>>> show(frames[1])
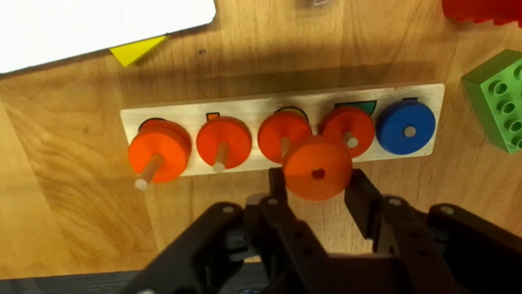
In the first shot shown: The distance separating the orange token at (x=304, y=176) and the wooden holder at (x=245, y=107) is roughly 6.3 centimeters.
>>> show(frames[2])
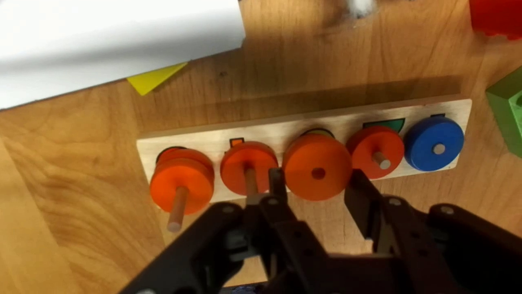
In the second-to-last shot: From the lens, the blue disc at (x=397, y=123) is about 19.0 centimeters away.
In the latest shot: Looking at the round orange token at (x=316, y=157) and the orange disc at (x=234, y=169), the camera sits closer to the round orange token.
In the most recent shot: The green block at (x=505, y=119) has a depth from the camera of 20.0 centimeters.
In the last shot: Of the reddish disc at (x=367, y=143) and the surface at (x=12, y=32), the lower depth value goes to the surface at (x=12, y=32).
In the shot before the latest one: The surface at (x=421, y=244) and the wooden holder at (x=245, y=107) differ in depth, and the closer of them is the surface at (x=421, y=244).
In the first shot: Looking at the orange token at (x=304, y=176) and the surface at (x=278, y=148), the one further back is the surface at (x=278, y=148).
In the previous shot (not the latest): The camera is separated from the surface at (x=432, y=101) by 19.6 centimeters.
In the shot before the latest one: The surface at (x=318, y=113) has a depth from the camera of 19.7 centimeters.
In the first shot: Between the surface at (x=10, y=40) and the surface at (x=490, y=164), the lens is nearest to the surface at (x=10, y=40).
